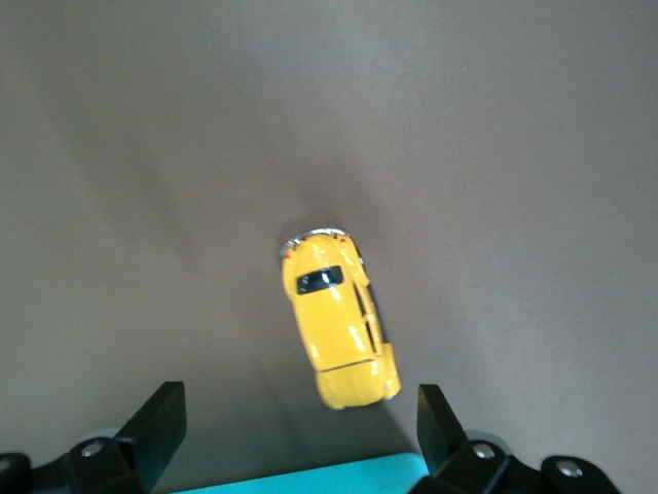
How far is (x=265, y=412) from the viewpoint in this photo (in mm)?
265

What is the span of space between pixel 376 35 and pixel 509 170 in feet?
0.34

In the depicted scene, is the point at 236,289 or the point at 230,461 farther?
the point at 230,461

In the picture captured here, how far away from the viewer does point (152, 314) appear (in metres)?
0.26

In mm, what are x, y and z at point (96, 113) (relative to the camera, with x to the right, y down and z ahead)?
(-141, -81, 236)

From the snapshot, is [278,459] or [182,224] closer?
[182,224]

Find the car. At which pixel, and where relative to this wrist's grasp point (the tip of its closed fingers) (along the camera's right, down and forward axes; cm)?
(337, 321), offset (1.4, -2.1, 4.6)

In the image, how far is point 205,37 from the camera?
0.22 m

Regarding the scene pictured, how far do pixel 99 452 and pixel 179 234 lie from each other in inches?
6.24

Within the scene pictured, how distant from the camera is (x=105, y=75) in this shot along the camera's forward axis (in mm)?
231

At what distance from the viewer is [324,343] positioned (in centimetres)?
21.3

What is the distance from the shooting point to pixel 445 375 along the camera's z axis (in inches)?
9.78

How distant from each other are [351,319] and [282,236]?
0.220 ft

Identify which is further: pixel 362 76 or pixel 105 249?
pixel 105 249

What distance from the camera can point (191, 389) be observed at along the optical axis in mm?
267

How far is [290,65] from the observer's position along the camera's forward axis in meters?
0.22

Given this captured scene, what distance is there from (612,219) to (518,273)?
58mm

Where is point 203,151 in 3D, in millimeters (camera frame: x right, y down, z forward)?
(-76, -57, 235)
